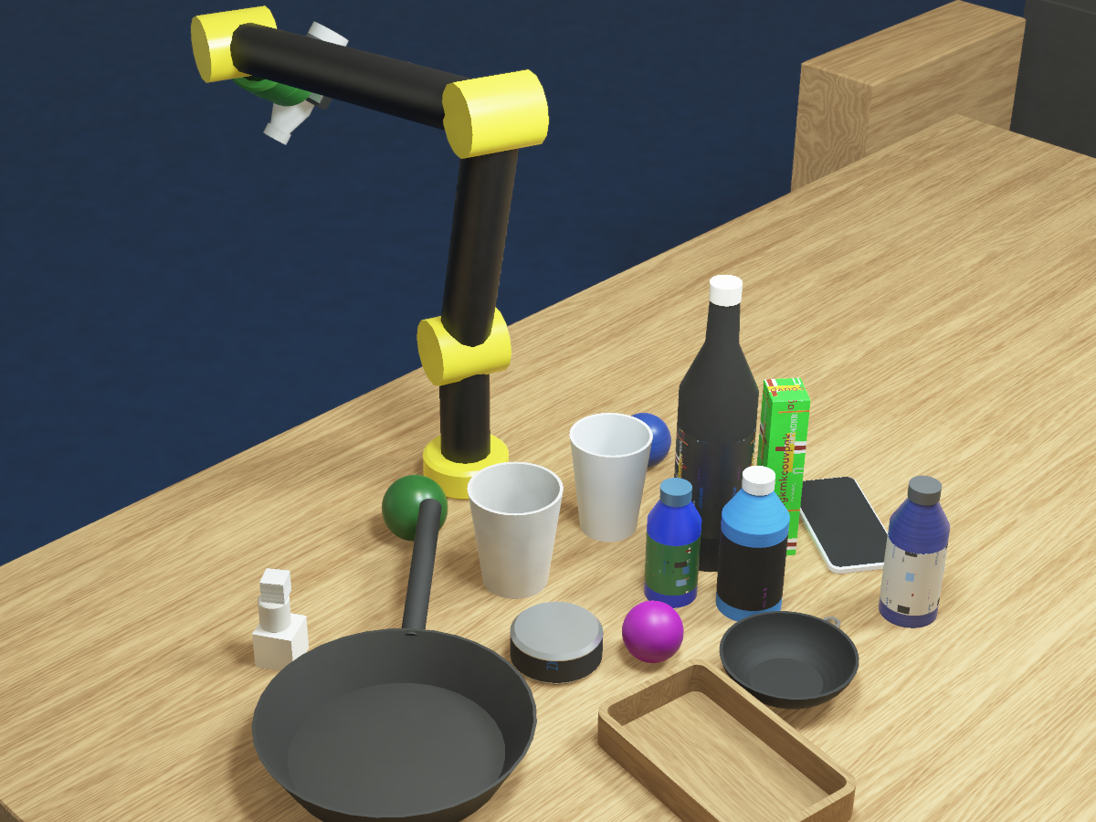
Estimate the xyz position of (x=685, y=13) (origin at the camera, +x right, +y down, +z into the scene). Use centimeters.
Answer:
(44.6, -129.2, 587.4)

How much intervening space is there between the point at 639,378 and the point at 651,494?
24.1 cm

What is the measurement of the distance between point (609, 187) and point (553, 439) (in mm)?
2789

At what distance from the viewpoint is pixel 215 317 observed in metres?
4.085

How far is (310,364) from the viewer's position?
12.812 ft

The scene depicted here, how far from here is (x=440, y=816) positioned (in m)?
1.448

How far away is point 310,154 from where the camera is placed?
4871 millimetres

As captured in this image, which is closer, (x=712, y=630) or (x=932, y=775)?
(x=932, y=775)

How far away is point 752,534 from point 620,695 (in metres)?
0.203

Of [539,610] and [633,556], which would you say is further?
[633,556]

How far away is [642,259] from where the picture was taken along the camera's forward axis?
4349 mm

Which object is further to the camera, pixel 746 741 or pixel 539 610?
pixel 539 610

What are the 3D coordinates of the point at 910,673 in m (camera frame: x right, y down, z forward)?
(0.331, 0.240, 1.652)

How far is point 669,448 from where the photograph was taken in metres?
1.923

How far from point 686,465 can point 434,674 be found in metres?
0.318

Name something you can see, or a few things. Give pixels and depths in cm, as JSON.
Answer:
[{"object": "block", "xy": [275, 586], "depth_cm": 161.3}, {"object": "bowl", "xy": [789, 658], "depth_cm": 166.2}]

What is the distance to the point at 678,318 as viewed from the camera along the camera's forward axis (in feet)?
7.314

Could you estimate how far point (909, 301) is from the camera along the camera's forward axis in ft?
7.451
